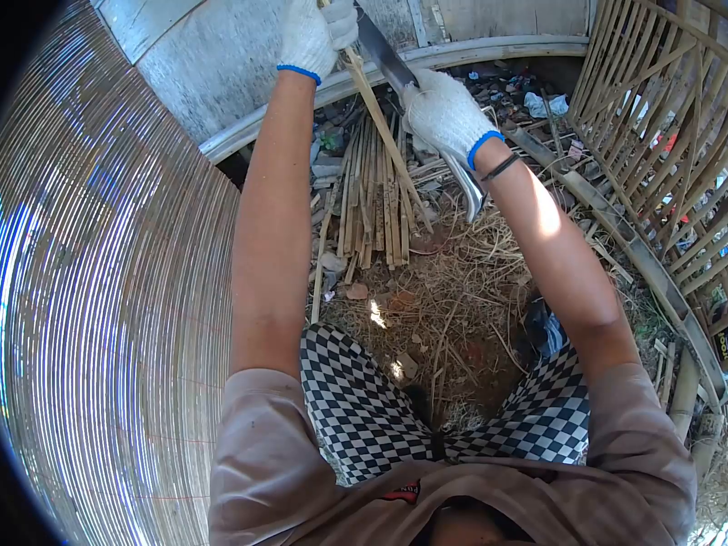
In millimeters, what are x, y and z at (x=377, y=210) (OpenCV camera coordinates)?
(47, -233, 1033)

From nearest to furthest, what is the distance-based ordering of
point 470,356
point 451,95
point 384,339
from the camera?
point 451,95 → point 470,356 → point 384,339

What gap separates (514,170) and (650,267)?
0.83 meters

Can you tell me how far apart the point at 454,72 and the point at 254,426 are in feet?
7.31

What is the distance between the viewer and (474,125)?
0.745 feet

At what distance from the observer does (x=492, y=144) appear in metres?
0.23

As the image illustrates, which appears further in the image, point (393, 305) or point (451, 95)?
point (393, 305)

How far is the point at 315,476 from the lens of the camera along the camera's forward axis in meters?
0.20

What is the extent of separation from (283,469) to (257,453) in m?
0.02

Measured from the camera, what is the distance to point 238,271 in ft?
0.81

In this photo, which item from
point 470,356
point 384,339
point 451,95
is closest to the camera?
point 451,95

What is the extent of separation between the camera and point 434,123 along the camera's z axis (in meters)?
0.24

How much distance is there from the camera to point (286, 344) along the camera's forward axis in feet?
0.84

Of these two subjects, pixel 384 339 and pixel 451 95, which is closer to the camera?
pixel 451 95

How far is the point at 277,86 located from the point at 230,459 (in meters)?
0.34

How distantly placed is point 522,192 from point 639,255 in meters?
0.81

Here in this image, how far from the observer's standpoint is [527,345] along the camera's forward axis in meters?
0.66

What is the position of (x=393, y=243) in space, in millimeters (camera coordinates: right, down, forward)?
(100, -99, 944)

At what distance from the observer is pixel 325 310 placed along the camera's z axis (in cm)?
96.2

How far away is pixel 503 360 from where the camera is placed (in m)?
0.69

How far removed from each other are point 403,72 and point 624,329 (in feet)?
1.31

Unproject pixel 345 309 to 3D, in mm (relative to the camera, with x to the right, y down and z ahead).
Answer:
(-62, 121, 935)
